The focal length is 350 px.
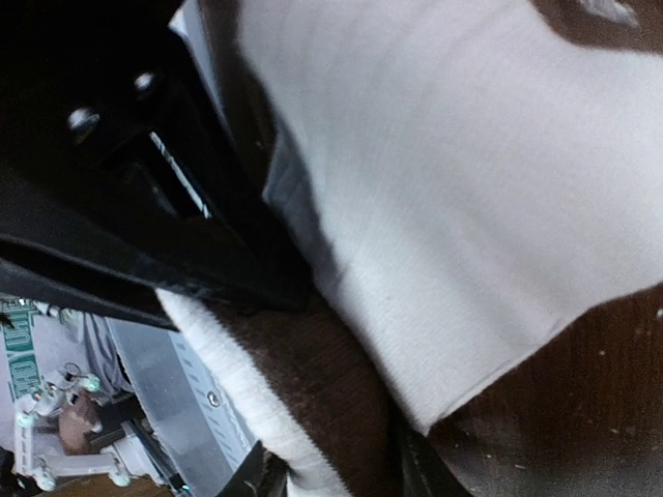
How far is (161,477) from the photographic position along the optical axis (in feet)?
2.076

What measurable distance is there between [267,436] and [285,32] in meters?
0.103

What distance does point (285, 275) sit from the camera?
3.23 inches

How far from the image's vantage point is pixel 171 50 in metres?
0.067

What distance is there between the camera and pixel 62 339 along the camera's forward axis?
0.731 metres

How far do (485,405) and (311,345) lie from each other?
45 mm

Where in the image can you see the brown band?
[332, 383]

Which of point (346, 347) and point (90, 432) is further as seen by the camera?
point (90, 432)

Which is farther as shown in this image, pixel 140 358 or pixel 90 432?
pixel 90 432

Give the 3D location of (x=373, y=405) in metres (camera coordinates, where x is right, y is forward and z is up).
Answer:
(0.009, 0.078, -0.038)

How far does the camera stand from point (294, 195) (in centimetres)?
9.0

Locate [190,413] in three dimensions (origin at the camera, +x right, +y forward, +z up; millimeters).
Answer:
(-120, 251, -138)

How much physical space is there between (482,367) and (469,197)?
38 millimetres

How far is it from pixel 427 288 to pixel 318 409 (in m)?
0.035

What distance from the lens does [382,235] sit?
78mm

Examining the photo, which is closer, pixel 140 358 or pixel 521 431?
pixel 521 431

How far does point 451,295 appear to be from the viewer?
0.073m

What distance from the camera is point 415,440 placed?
76 mm
